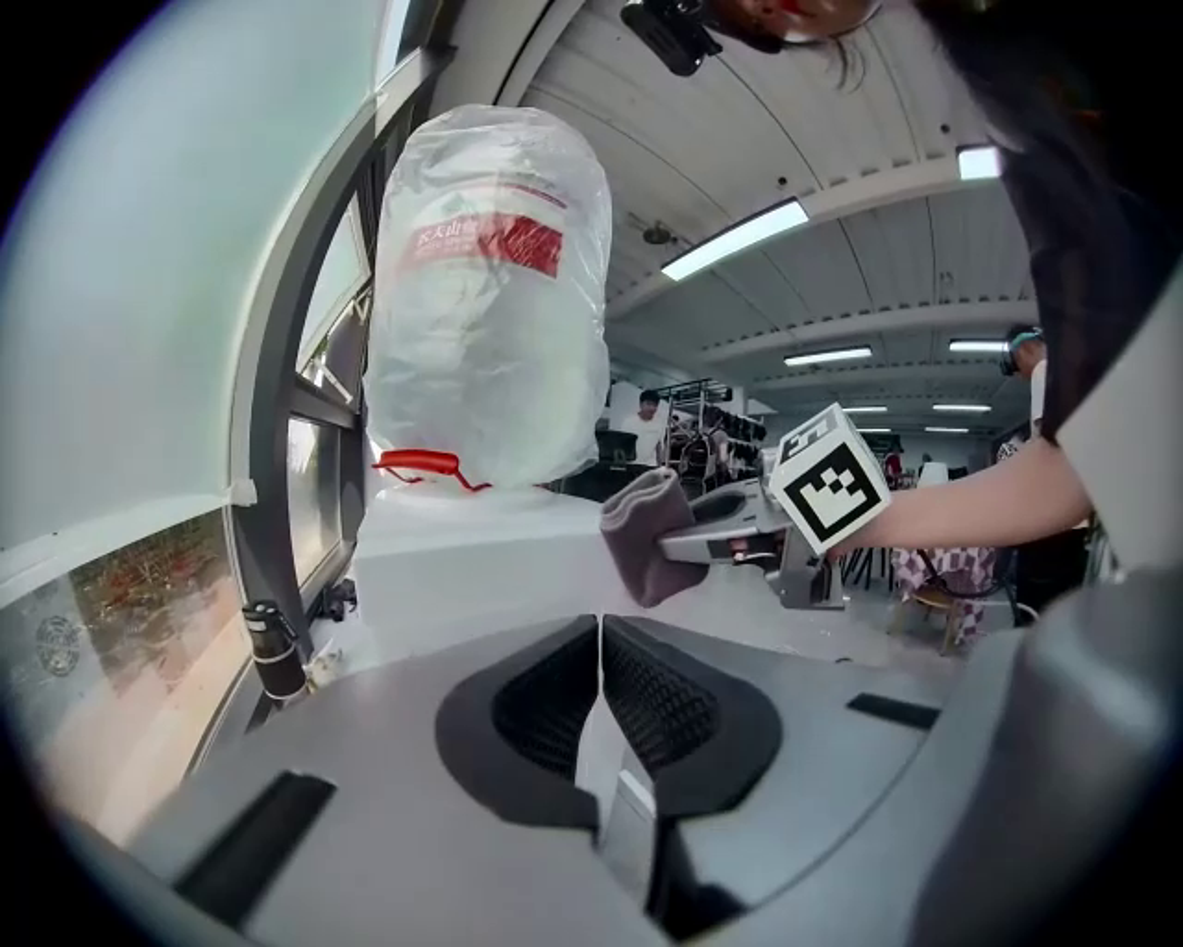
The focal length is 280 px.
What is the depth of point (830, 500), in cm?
14.9
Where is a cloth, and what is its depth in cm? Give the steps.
Location: (649, 537)
Edges: (610, 555), (692, 521)
Size in pixels = √((692 - 610)² + (555 - 521)²) = 89 px
Physical size ≈ 8.2 cm
Depth = focal length · physical size / size in pixels = 280 · 8.2 / 89 = 25.8 cm
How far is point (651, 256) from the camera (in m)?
2.177
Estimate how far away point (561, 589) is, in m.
0.227
